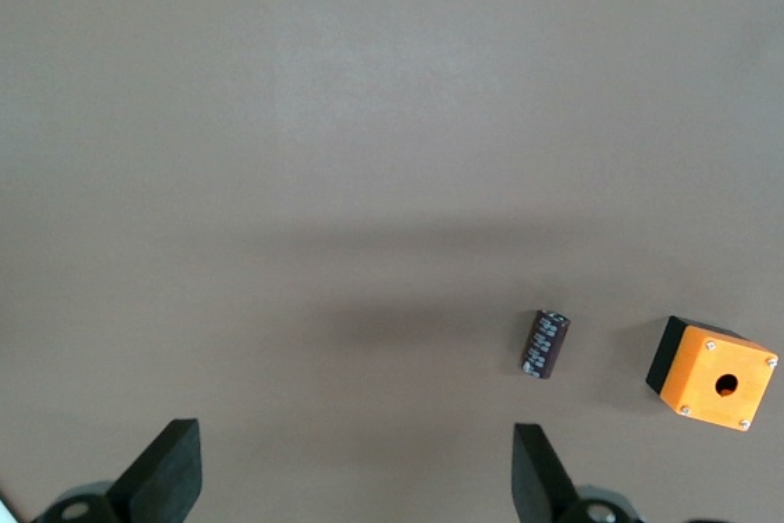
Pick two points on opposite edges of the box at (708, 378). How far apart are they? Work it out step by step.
Actual span ≈ 8.4 cm
Opposite edges: (694, 418), (725, 332)
Span in the image = sqrt((725 - 694)^2 + (418 - 332)^2) = 91 px
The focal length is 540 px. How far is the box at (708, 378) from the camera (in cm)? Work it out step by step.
Distance = focal length * actual span / span in the image = 540 * 8.4 / 91 = 49.8 cm
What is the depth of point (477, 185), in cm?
50.8
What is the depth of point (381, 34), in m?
0.484
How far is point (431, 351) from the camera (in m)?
0.538
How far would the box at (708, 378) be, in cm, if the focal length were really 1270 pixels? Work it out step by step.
Distance = focal length * actual span / span in the image = 1270 * 8.4 / 91 = 117.2 cm
